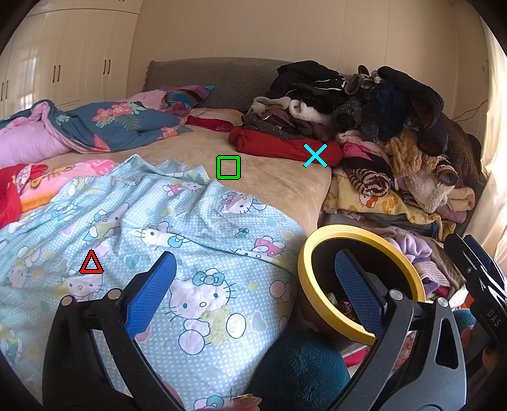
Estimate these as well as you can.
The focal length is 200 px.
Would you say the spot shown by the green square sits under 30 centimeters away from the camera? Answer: no
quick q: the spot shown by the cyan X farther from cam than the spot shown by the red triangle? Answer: yes
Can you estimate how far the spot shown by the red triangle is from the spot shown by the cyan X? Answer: 87.8 centimeters
